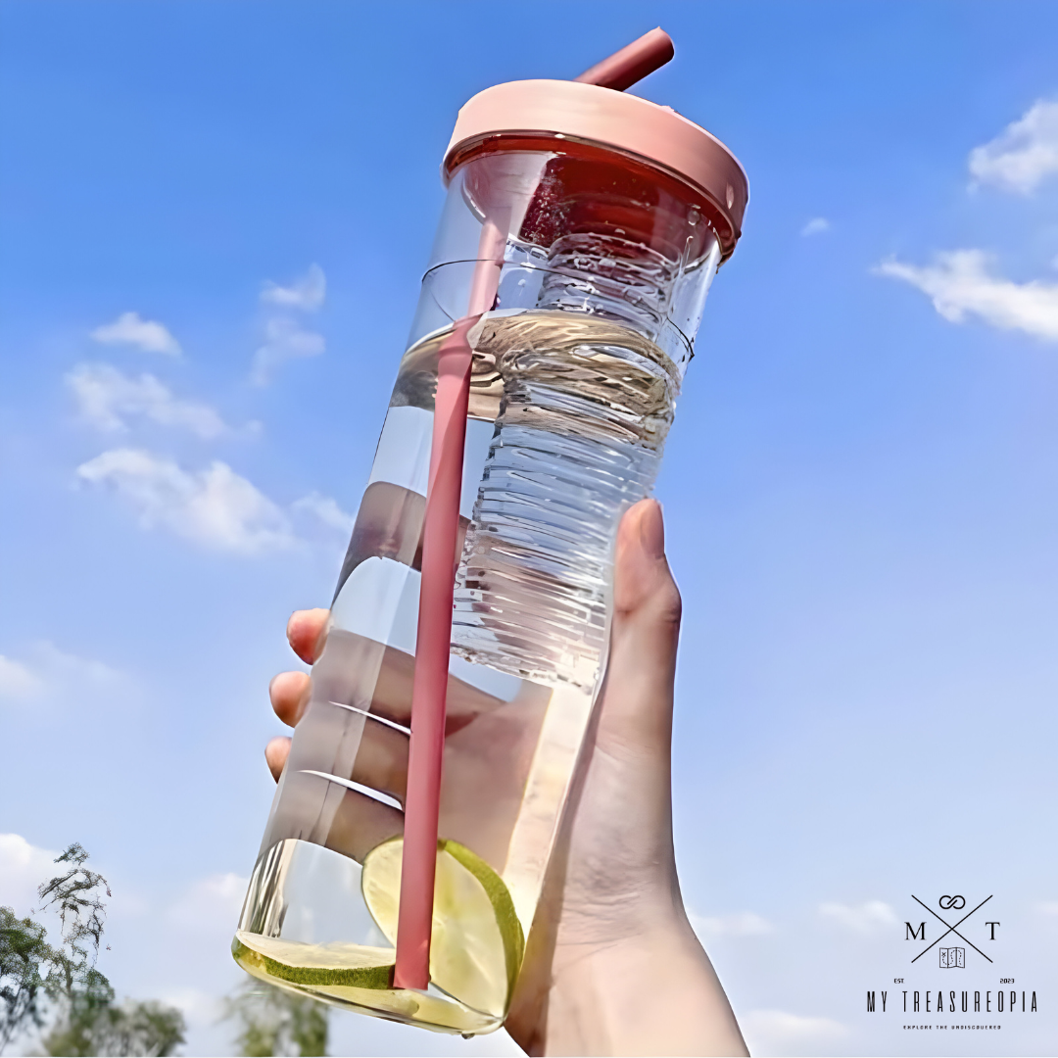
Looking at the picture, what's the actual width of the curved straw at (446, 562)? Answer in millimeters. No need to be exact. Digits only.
7
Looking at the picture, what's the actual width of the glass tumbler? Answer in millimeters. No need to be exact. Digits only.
64
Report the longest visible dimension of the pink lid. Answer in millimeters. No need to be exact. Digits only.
68
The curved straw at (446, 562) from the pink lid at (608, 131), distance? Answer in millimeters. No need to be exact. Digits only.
109
